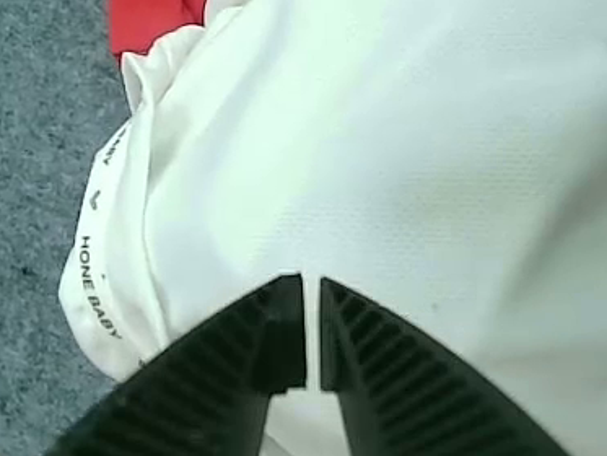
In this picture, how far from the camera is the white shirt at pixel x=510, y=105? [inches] about 5.6 in
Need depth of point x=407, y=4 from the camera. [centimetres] about 15.5 cm
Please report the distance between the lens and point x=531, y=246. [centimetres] about 14.3 cm
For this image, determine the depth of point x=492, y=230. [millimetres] about 143 mm
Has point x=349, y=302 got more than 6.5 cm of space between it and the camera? yes
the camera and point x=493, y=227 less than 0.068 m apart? no
